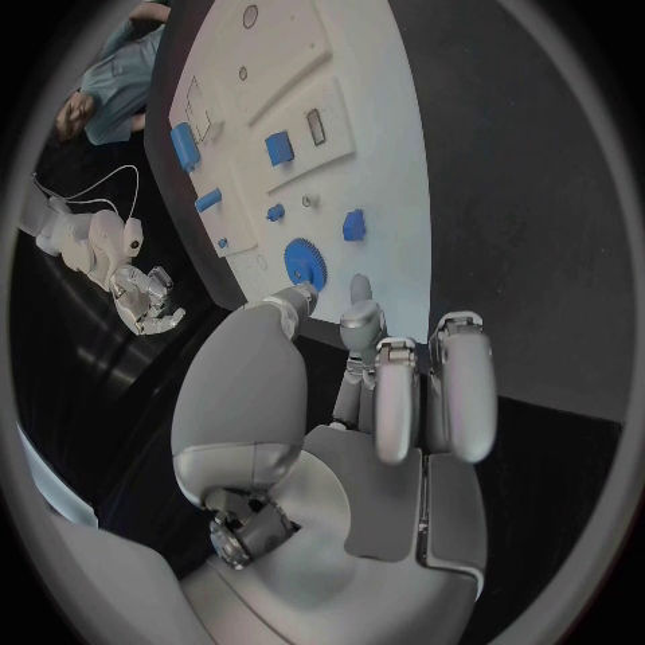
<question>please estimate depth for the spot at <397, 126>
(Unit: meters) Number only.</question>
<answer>0.097</answer>
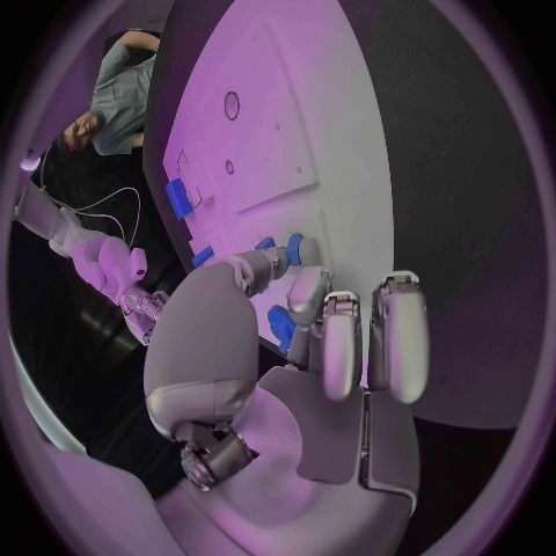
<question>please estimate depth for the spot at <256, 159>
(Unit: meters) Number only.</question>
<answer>0.125</answer>
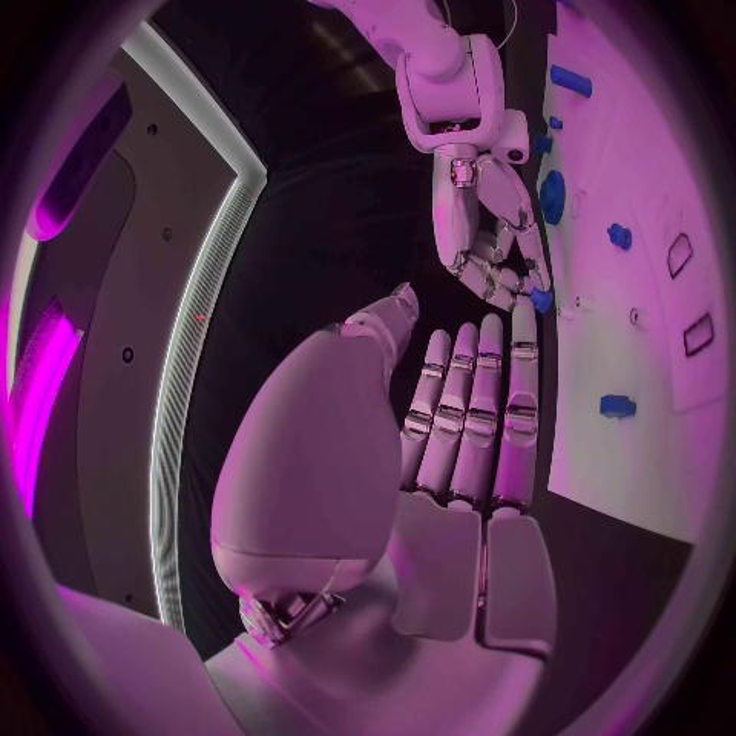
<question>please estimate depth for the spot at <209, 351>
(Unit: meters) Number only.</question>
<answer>1.061</answer>
